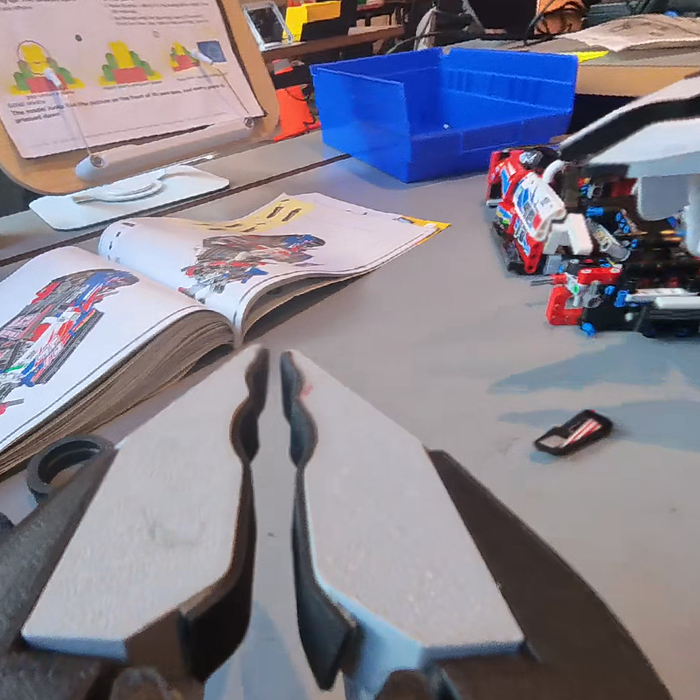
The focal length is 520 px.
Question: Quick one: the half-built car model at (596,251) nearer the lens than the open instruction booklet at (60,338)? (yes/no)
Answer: no

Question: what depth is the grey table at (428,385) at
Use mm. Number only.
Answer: 303

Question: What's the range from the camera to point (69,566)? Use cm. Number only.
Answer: 6.6

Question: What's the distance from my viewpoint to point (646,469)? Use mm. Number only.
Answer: 247

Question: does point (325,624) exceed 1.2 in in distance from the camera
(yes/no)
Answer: yes

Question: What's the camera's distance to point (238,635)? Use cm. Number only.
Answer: 7.2

